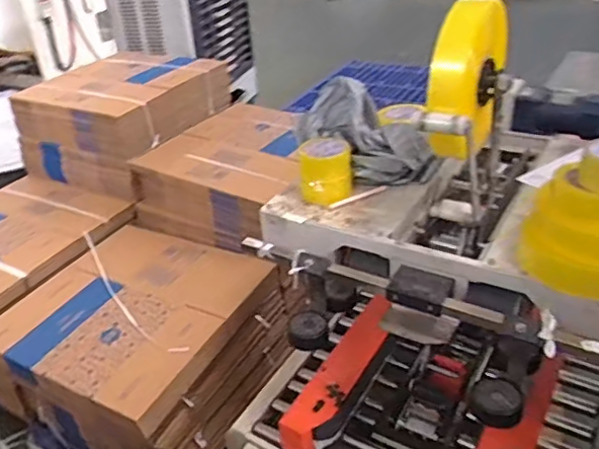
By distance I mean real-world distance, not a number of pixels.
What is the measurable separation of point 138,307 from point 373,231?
0.726 metres

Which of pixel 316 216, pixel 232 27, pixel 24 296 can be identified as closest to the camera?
pixel 316 216

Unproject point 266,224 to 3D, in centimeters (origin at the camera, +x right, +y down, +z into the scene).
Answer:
(-6.7, 0.0, 114.4)

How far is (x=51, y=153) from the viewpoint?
78.60 inches

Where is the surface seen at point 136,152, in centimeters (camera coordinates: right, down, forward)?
(-54.7, -24.0, 190.1)

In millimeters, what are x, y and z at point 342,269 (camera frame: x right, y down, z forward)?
(74, 79, 1042)

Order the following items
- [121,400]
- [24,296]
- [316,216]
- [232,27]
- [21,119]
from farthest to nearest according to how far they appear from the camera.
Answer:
[232,27], [21,119], [24,296], [121,400], [316,216]

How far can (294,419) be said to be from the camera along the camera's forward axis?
3.834 feet

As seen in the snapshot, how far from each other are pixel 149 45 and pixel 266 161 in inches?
40.19

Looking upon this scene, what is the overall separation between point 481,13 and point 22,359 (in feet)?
4.138

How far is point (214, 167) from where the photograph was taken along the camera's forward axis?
1.763 metres

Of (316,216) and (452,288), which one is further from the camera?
(316,216)

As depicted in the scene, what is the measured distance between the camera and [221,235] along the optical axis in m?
1.768

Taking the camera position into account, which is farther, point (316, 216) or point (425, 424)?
point (425, 424)

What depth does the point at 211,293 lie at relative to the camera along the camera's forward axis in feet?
5.200

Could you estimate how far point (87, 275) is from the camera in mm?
1598

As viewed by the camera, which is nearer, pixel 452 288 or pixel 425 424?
pixel 452 288

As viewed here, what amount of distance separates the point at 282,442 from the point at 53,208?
1.120m

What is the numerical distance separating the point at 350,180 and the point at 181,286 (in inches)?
26.03

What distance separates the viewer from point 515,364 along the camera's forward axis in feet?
3.120

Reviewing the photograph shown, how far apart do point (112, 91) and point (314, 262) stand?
4.140 feet

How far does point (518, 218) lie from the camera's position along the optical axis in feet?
3.447

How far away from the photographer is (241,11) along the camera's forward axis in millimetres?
2737
